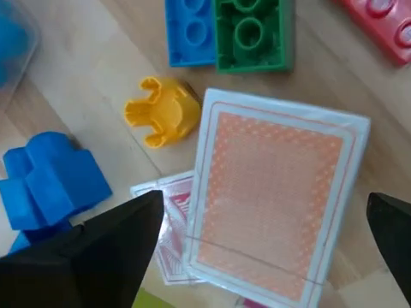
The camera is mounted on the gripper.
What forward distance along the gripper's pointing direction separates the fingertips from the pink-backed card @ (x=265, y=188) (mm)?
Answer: Still 8 mm.
